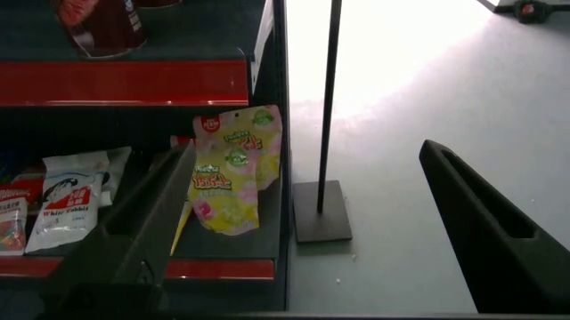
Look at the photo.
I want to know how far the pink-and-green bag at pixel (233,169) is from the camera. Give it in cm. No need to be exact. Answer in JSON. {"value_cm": 51}
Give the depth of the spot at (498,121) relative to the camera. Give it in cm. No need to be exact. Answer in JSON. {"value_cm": 167}
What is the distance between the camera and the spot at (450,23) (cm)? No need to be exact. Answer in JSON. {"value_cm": 232}
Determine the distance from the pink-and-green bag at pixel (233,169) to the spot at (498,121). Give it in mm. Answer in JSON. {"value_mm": 1758}
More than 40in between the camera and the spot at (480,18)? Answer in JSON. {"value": true}
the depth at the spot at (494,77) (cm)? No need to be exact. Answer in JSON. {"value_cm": 191}
